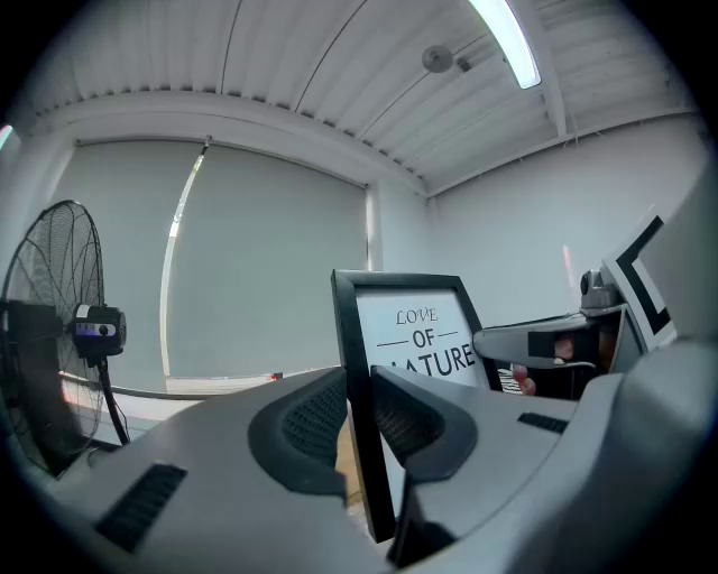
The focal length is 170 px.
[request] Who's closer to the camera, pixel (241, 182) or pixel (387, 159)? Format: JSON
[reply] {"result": "pixel (241, 182)"}
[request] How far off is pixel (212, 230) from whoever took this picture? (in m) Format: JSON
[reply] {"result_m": 1.13}
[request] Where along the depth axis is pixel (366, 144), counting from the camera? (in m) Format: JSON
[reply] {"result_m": 1.81}
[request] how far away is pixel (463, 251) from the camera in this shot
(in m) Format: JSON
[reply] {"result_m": 2.22}
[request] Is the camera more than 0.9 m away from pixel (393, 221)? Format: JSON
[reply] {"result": true}
